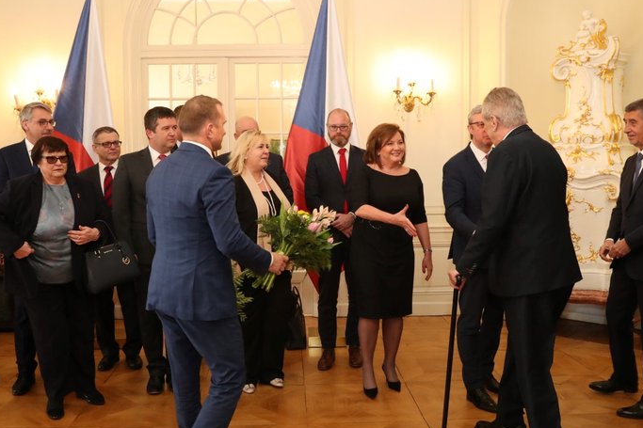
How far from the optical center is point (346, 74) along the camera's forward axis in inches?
256

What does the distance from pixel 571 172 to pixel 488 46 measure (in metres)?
1.49

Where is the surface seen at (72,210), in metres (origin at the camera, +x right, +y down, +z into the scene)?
(-1.53, -0.02, 4.20)

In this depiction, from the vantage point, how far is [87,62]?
6232mm

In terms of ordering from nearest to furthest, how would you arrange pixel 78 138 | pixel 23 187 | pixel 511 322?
pixel 511 322 → pixel 23 187 → pixel 78 138

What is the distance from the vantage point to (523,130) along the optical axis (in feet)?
10.8

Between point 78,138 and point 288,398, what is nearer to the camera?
point 288,398

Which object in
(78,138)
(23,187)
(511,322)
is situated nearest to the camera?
(511,322)

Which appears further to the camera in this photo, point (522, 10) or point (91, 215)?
point (522, 10)

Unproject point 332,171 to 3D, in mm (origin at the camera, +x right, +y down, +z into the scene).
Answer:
(88, -329, 5364)

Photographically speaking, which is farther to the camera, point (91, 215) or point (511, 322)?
point (91, 215)

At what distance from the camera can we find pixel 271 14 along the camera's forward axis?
23.1ft

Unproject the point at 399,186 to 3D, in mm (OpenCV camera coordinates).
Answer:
(494, -172, 4358)

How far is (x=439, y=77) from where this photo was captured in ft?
22.5

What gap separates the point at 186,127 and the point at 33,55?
15.0ft

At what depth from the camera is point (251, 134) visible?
172 inches

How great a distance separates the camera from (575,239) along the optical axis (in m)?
6.37

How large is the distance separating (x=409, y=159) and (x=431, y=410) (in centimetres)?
320

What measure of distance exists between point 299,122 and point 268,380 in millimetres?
2456

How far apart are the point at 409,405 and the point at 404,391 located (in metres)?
0.27

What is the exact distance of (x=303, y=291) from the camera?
7128 mm

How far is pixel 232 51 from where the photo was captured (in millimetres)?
7015

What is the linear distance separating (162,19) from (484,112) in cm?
457
